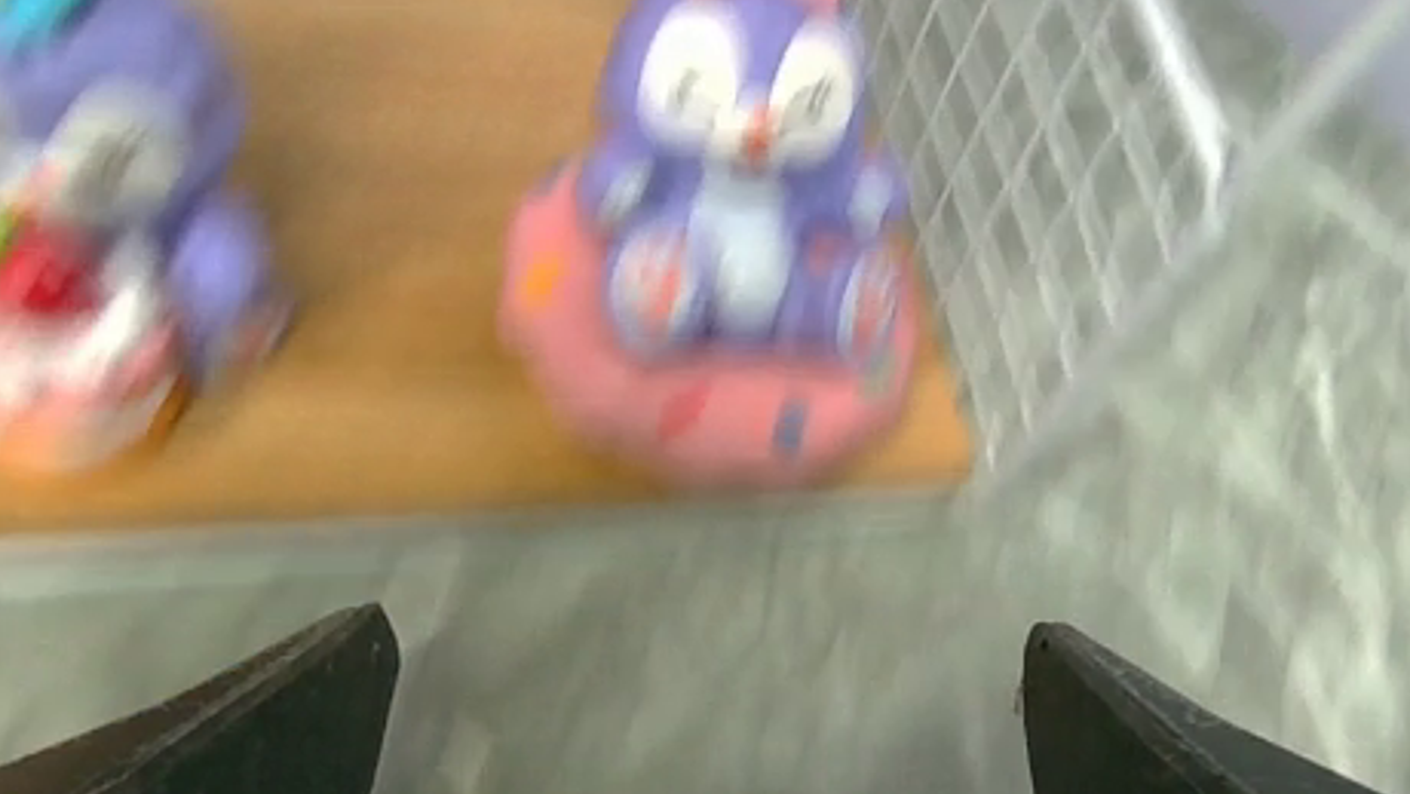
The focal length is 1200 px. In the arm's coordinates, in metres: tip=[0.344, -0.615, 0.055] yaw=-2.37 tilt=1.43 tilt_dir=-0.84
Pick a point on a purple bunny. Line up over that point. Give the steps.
Purple bunny: at (737, 191)
Where the gripper would land: (656, 722)
Offset right in the image: about -0.002 m
Offset up in the image: about 0.057 m
Image right, in the arm's axes = (cos(yaw), sin(yaw)) = (cos(-2.37), sin(-2.37)) = (-0.717, -0.697)
Image up, in the arm's axes = (-sin(yaw), cos(yaw)) = (0.697, -0.717)
Move = offset right * image right + offset up * image up = -0.002 * (-0.717, -0.697) + 0.057 * (0.697, -0.717) = (0.041, -0.039) m
New position = tip + move = (0.344, -0.615) + (0.041, -0.039) = (0.385, -0.654) m
Distance to move = sqrt(0.041^2 + (-0.039)^2) = 0.057 m
Lined up before moving (within 0.02 m)? 0.057 >= 0.02, so no
